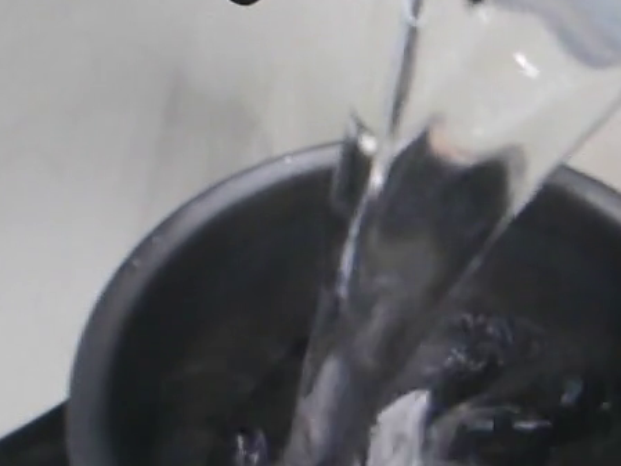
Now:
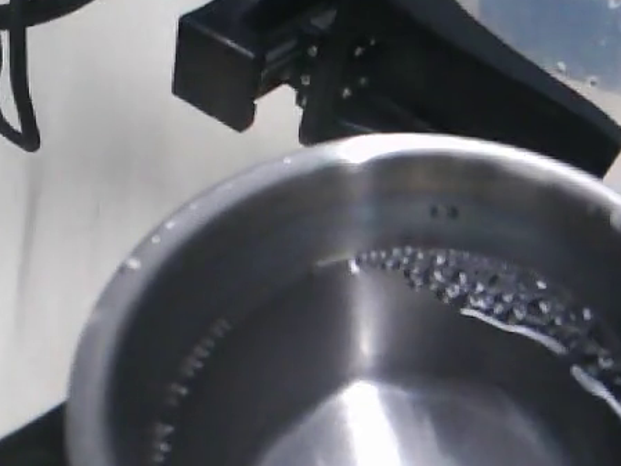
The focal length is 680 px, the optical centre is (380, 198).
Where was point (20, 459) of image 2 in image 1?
on the gripper
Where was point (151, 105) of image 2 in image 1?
[362, 41]
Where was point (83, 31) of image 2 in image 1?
out of view
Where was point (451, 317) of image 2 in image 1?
moved
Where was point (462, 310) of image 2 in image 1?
moved
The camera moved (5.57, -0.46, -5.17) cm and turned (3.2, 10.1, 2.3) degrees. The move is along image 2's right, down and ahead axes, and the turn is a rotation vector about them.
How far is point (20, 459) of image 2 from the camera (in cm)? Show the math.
Same point in image 1: it moves with the camera, so can't triangulate
Estimated depth ≈ 6.5 cm
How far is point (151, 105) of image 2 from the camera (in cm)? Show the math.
Same point in image 1: (362, 41)
Lens distortion: small
Without the rotation = (362, 41) rotated by (-3.2, -10.1, -2.3) degrees = (235, 81)
Disparity in x = 235 - 151 = 84 px
Pixels from centre = 235 - 380 = -145 px
Depth = (focal length * move right - pixels from centre * move ahead) / disparity = (680 * 5.57 - (-145) * (-5.17)) / 84 = (3787.6 - 749.65) / 84 = 3037.95 / 84 = 36.2 cm
